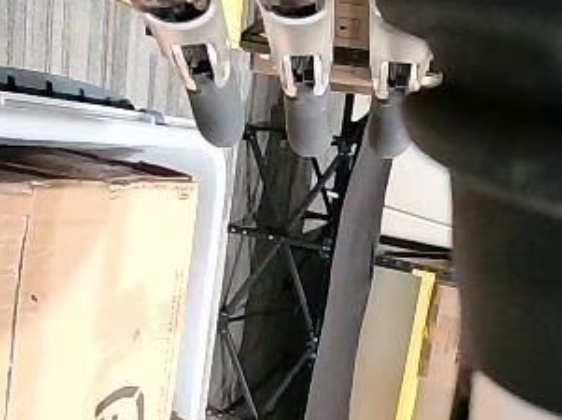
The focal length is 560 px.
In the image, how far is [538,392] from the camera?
5.6cm

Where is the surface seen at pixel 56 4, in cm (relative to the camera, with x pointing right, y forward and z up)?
(-34.5, 96.7, 32.1)

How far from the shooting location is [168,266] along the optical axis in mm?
504

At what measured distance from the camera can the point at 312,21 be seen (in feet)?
0.45

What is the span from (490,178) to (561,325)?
0.055 ft

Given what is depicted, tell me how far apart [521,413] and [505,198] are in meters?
0.02

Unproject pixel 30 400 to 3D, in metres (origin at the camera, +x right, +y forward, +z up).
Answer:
(-0.155, 0.379, -0.121)

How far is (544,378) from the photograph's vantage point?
0.06m

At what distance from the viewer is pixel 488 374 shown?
2.45 inches

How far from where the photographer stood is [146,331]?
494 mm

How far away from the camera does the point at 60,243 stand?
1.227 feet

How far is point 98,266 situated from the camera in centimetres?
41.6

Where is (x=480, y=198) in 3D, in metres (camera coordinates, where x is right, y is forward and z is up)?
(0.022, 0.058, 0.001)

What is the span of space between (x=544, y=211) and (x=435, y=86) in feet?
0.07

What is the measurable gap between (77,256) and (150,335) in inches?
5.35

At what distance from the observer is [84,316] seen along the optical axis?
0.41 metres

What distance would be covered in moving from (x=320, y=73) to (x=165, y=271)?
37.0cm
